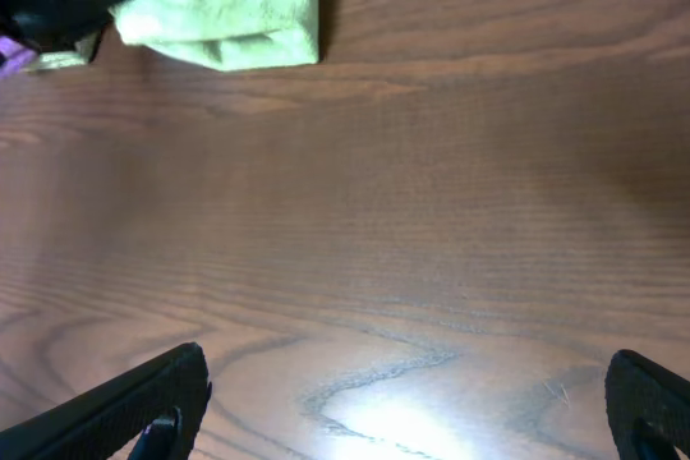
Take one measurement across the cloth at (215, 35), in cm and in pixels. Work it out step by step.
Real size ~ 14.0 cm
Edges: (122, 35), (317, 35)
Apparent size = 317 - 122 = 195 px
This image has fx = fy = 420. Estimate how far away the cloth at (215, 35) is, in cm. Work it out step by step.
Depth = focal length * real size / apparent size = 420 * 14.0 / 195 = 30.2 cm
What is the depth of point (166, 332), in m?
0.339
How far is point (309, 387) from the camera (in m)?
0.284
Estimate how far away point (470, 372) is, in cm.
24.8
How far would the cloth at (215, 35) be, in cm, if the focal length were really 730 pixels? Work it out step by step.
Depth = focal length * real size / apparent size = 730 * 14.0 / 195 = 52.4 cm
